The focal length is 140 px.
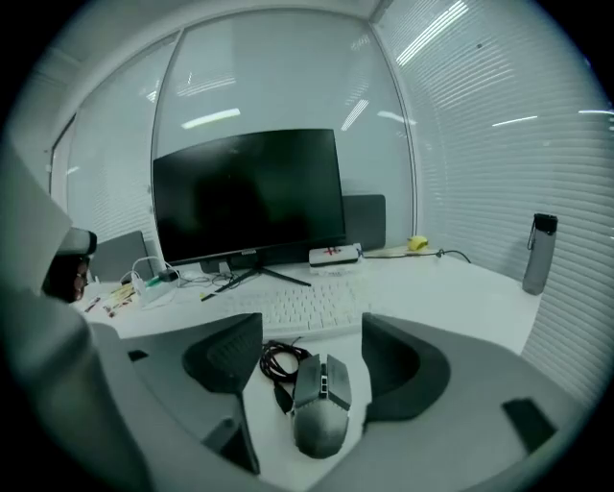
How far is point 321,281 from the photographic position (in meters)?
0.431

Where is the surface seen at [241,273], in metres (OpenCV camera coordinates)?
(-0.264, 0.110, 0.524)

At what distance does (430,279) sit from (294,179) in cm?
50.0

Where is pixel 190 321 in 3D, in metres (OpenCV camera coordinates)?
(-0.293, 0.188, 0.273)

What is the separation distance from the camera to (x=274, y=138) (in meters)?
0.375

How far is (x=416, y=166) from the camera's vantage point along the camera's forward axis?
1.950 feet

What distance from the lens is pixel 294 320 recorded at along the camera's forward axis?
0.248 meters

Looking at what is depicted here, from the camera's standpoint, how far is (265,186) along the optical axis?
1.303 ft

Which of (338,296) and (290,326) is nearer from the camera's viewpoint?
(290,326)

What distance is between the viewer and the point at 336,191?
438 millimetres

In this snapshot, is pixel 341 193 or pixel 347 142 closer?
pixel 341 193

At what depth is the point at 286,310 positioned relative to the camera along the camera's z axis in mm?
275

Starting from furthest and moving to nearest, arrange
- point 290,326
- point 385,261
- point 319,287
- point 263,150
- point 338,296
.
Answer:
point 385,261
point 263,150
point 319,287
point 338,296
point 290,326

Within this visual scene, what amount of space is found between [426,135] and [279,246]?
835mm

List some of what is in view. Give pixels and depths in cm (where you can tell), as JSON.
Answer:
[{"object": "grey computer mouse", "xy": [321, 405]}, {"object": "coil", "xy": [276, 366], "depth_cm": 17.2}]

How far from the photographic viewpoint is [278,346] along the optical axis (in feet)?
0.679

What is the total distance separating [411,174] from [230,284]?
949mm

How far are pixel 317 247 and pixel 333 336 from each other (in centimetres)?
34.0
